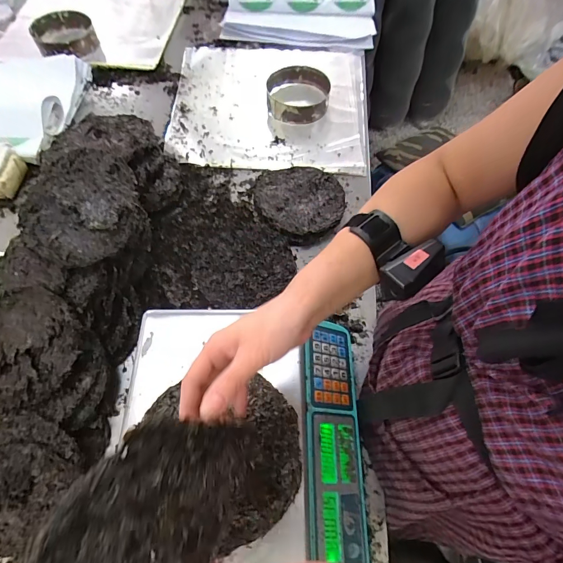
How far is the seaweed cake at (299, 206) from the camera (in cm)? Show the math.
Edges: (253, 201), (345, 201)
Real size ≈ 20.9 cm
Size in pixels = 345 - 253 = 92 px
Focal length ≈ 350 px
Depth = focal length * real size / size in pixels = 350 * 20.9 / 92 = 79.5 cm
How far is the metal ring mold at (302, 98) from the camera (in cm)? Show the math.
Edges: (266, 89), (330, 89)
Real size ≈ 17.7 cm
Size in pixels = 330 - 266 = 64 px
Depth = focal length * real size / size in pixels = 350 * 17.7 / 64 = 96.8 cm
